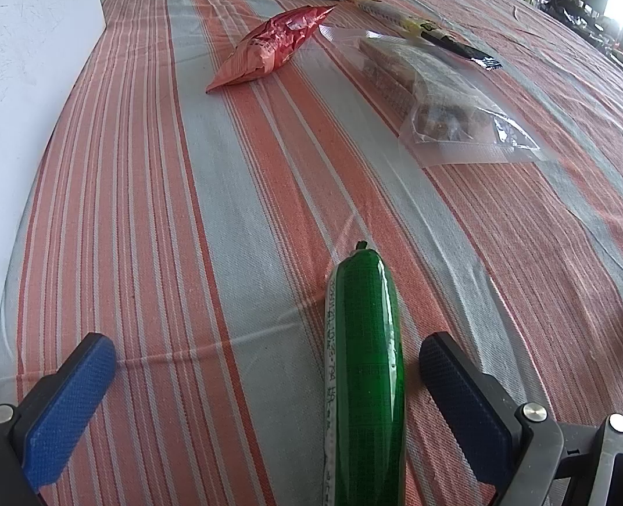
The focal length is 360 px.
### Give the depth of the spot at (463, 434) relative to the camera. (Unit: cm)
8.1 cm

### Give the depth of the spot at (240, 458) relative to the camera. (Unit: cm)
9.3 cm

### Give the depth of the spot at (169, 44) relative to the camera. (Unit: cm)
22.5 cm

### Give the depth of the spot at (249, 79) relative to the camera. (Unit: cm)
19.2 cm

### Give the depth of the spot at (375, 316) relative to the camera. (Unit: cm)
9.9 cm

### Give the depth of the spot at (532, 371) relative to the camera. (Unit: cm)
11.5 cm

